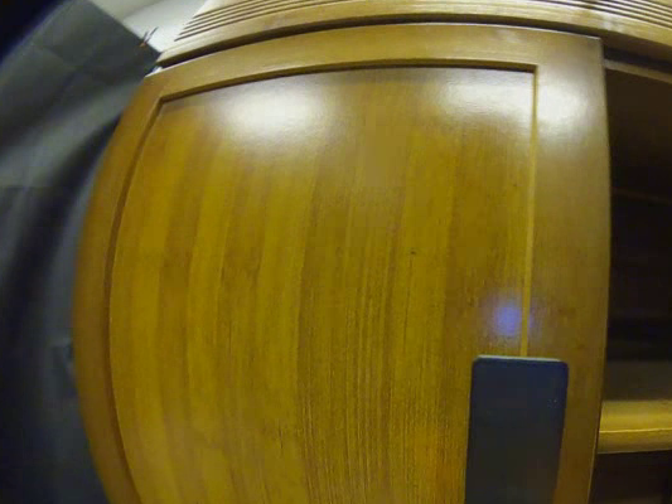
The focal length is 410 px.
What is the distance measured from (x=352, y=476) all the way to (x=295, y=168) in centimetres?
14.0

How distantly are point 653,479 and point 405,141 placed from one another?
60.7 cm

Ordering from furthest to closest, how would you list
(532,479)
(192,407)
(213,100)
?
(213,100)
(192,407)
(532,479)

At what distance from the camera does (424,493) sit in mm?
128

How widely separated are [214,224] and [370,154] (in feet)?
0.24

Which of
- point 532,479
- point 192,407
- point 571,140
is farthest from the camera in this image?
point 192,407

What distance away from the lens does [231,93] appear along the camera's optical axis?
187 mm

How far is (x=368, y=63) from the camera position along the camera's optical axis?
16.9 centimetres

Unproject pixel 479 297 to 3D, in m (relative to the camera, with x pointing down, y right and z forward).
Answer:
(0.018, 0.051, 0.135)

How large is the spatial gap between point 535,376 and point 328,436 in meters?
0.09

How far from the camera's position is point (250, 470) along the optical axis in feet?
0.49

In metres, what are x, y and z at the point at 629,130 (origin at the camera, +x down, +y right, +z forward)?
(-0.114, 0.197, 0.226)

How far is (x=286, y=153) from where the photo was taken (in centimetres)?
16.8

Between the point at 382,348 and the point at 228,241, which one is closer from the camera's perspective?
the point at 382,348

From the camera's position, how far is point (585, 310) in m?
0.12

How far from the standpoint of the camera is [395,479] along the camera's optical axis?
0.13m

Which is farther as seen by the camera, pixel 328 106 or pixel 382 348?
pixel 328 106

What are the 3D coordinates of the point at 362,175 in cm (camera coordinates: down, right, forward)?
(-3.4, 0.9, 15.7)

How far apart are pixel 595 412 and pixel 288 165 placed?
6.57 inches

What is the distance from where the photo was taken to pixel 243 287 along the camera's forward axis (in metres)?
0.16

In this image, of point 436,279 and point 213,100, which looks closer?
point 436,279

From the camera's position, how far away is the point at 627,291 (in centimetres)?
39.9

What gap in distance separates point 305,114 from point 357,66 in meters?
0.03
